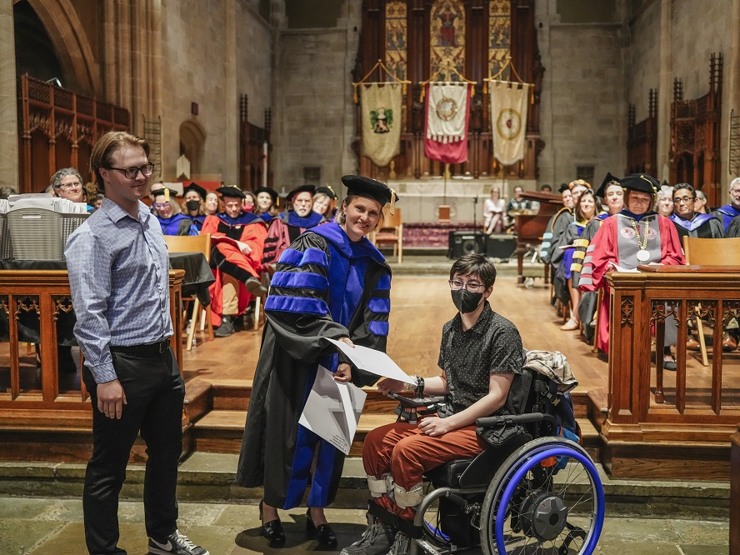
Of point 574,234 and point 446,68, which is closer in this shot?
point 574,234

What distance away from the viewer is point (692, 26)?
13.7 meters

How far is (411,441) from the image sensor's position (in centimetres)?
264

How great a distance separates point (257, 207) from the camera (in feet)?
27.0

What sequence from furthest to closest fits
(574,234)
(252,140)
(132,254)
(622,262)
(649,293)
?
(252,140) → (574,234) → (622,262) → (649,293) → (132,254)

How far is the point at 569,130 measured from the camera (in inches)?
731

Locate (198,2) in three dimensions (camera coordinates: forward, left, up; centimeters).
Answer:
(1411, 326, 524)

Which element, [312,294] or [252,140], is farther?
[252,140]

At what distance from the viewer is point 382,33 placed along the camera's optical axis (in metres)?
18.6

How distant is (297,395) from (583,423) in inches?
72.8

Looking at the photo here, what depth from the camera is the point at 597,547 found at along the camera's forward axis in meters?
3.17

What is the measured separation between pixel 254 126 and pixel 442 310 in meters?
10.5

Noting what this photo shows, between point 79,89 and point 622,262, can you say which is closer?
point 622,262

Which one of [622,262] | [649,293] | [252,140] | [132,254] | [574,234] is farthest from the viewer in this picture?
[252,140]

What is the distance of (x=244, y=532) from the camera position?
132 inches

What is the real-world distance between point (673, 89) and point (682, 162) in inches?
65.0

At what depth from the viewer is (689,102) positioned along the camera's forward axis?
12890mm

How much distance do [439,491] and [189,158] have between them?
42.6 ft

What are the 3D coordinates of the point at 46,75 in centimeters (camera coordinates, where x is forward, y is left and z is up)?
(1369, 599, 374)

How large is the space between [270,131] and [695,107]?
10177 mm

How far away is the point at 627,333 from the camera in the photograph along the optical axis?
3704 mm

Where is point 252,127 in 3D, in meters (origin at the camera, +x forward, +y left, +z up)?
(17.06, 2.71, 3.46)

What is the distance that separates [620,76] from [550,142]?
2362 millimetres
